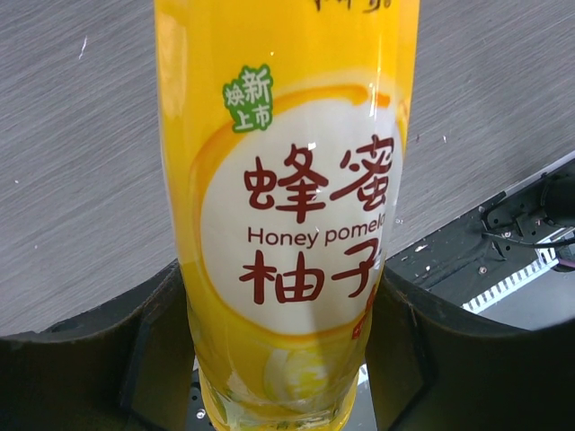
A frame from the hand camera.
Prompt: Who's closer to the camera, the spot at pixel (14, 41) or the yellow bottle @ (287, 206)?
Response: yellow bottle @ (287, 206)

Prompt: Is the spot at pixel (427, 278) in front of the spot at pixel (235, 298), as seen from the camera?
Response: no

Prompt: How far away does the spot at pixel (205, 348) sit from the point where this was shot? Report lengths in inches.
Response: 4.1

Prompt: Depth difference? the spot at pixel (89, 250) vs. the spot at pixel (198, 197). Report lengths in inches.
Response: 12.3

